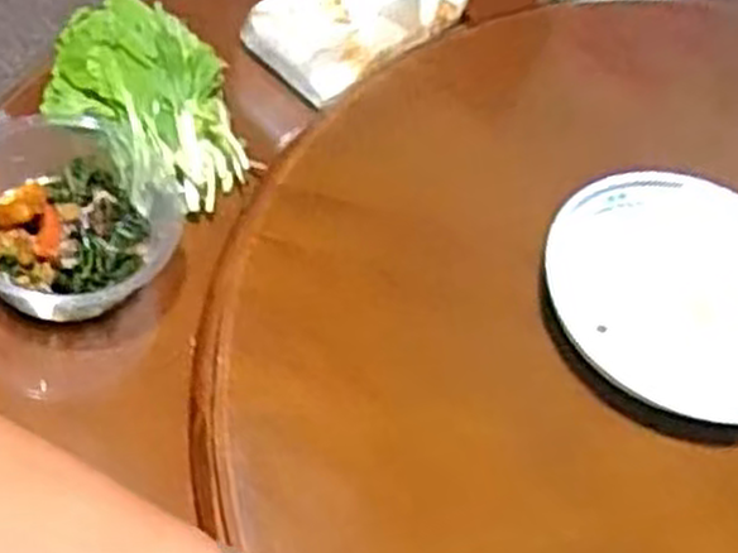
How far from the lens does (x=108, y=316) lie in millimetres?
625

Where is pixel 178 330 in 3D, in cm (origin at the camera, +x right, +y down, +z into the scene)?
(-12.6, 3.5, 63.2)

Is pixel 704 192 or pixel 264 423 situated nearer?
pixel 264 423

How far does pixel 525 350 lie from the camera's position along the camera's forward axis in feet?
2.137

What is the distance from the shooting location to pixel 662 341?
0.662 meters

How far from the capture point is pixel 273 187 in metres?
0.676

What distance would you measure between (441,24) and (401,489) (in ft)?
1.266

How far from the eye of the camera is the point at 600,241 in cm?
68.7

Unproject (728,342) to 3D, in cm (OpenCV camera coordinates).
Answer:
(20.5, 4.4, 66.9)

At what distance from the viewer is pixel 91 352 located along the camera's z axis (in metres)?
0.618

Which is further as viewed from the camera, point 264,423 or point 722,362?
point 722,362

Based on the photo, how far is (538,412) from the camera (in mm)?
633

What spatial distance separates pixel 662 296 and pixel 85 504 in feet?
1.548

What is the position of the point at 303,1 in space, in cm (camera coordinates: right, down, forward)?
(-5.5, -20.3, 76.0)

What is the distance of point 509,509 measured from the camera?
23.29 inches

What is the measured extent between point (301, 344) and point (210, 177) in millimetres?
149

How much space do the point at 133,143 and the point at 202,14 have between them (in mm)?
168

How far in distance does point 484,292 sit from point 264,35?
0.254 metres

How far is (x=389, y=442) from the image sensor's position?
595 mm

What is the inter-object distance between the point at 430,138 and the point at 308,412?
22.5 centimetres
